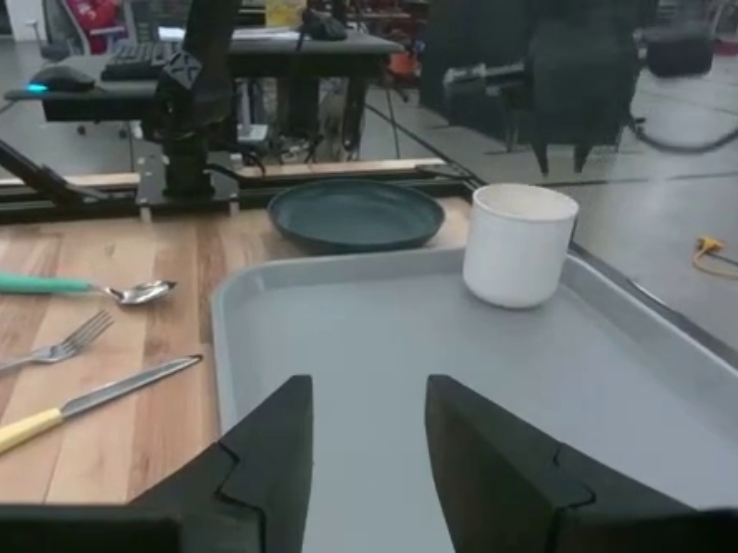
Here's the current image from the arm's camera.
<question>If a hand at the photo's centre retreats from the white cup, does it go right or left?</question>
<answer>left</answer>
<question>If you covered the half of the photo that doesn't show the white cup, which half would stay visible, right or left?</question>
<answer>right</answer>
